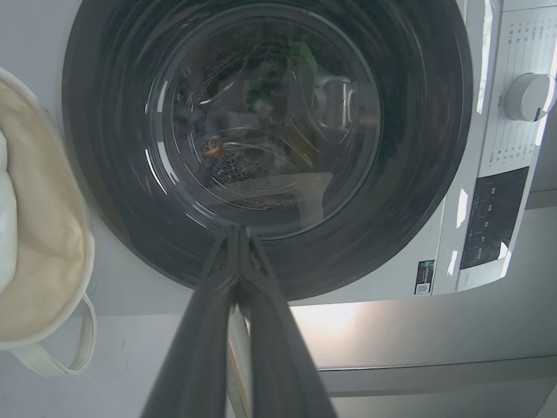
quick check: the point at (x=338, y=230) or the point at (x=266, y=38) closer to cam?
the point at (x=266, y=38)
Give me the depth of the point at (x=379, y=289). Answer in m.
0.477 meters
By what amount is the point at (x=376, y=243) deeper than the point at (x=102, y=51) (m)?
0.118 meters
